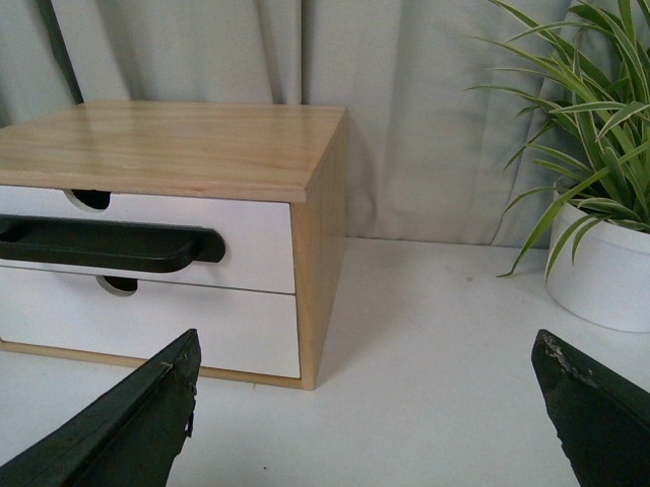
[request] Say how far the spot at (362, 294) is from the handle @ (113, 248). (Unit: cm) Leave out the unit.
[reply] 30.6
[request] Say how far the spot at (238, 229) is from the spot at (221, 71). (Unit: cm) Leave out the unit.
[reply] 29.6
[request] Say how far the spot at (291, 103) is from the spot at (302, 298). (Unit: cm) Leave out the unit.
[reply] 29.1
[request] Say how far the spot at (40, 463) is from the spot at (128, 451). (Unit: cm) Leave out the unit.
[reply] 1.4
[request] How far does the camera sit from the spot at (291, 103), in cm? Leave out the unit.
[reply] 50.9
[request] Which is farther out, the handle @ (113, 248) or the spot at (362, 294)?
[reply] spot at (362, 294)
